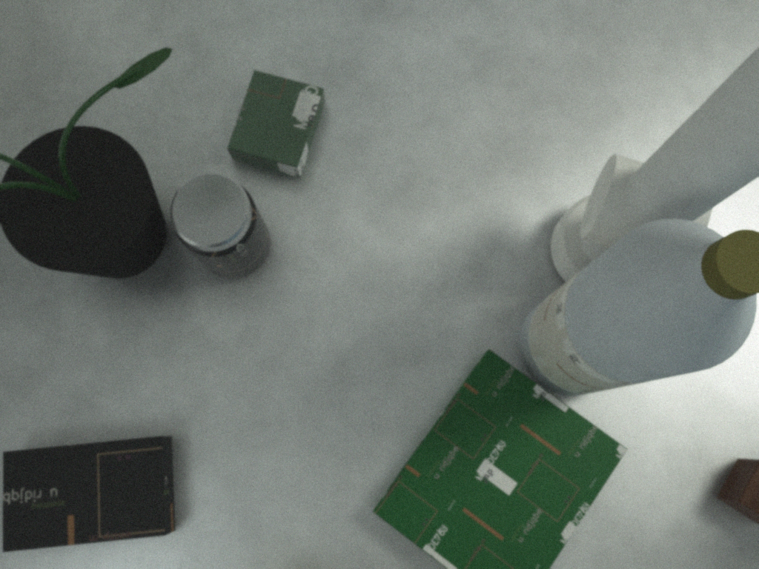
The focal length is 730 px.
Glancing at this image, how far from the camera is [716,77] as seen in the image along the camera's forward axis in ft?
2.26

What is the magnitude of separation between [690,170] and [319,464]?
37.1cm

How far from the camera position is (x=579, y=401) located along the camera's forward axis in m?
0.63

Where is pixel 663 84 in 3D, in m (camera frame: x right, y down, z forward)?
(0.268, -0.188, 0.688)

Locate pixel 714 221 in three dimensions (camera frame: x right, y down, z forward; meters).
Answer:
(0.304, -0.057, 0.661)

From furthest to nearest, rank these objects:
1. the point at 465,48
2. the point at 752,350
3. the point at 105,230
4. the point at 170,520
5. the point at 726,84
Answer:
the point at 465,48 > the point at 752,350 > the point at 170,520 > the point at 105,230 > the point at 726,84

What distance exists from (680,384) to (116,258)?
47.6 centimetres

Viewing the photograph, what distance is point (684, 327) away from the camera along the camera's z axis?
1.221 feet

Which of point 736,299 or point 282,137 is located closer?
point 736,299

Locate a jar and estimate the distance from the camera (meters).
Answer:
(220, 225), 0.547 meters

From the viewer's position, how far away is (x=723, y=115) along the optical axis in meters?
0.37

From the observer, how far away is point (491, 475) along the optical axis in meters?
0.59

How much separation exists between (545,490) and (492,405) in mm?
79

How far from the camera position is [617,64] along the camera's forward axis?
69.1 cm

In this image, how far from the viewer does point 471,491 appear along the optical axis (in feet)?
1.92

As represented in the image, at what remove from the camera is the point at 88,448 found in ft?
1.92

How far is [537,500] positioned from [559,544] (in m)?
0.04

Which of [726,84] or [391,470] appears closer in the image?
[726,84]
